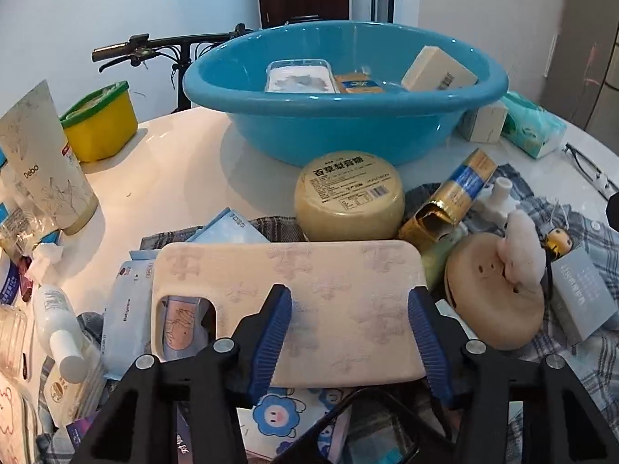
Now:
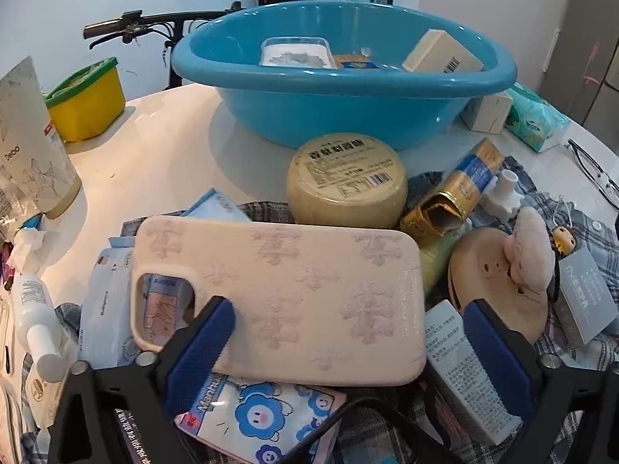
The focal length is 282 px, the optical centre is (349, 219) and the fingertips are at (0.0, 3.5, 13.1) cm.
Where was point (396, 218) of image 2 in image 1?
[395, 227]
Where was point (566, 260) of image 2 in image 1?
[561, 260]
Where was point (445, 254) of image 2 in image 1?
[442, 258]
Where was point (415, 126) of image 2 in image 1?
[412, 142]
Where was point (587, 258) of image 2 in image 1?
[582, 257]
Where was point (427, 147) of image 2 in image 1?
[426, 160]
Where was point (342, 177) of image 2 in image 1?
[344, 191]
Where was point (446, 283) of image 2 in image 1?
[443, 285]
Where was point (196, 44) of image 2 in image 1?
[205, 70]
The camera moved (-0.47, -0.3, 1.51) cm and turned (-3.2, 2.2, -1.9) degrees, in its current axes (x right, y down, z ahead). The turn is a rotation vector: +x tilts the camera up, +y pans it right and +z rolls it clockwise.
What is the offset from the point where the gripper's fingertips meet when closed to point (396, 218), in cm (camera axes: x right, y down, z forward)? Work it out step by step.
In image 1: (395, 227)
Lens distortion: small
With the camera's turn undone = (395, 227) rotated by (3.2, -2.2, 1.9) degrees = (384, 213)
Disparity in x = 384 - 396 = -12 px
Pixels from centre = 384 - 349 = 35 px
Depth = (focal length * move right - pixels from centre * move ahead) / disparity = (282 * (-0.47) - 35 * 1.51) / (-12) = (-132.54 - 52.85) / (-12) = -185.39 / (-12) = 15.4 cm
Right of the camera = (x - centre x) * depth / focal length = (396 - 349) * 15.4 / 282 = 2.6 cm
Down from the camera = (y - centre y) * depth / focal length = (218 - 219) * 15.4 / 282 = -0.1 cm
Offset = (right, down, depth) - fingertips = (2.6, -0.1, 15.4) - (0.0, 3.5, 13.1) = (2.6, -3.6, 2.3) cm
Between the fingers? no
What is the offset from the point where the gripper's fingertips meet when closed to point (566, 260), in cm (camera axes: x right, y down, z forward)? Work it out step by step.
In image 1: (561, 260)
Lens distortion: too large to triangulate
Estimated depth ≈ 15.3 cm
Right of the camera ≈ 15.2 cm
Down from the camera ≈ 2.9 cm
Offset = (right, down, depth) - fingertips = (15.2, 2.9, 15.3) - (0.0, 3.5, 13.1) = (15.2, -0.6, 2.2) cm
Between the fingers? no
